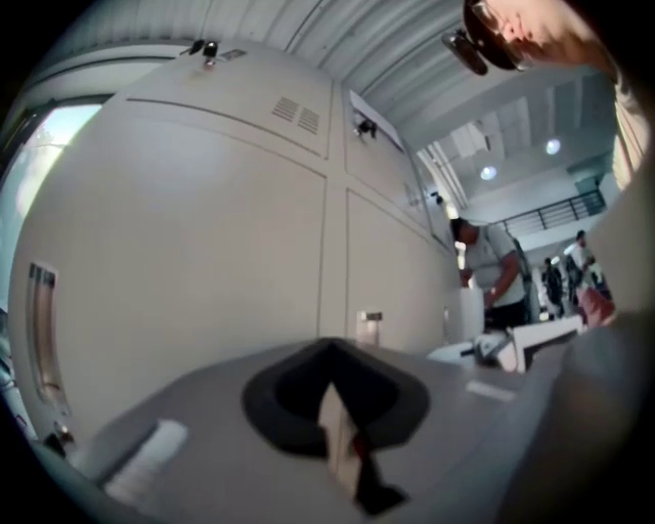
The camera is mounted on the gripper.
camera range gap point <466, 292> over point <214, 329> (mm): 400
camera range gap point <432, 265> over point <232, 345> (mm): 223
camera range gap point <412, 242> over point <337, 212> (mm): 102
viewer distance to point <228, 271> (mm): 93
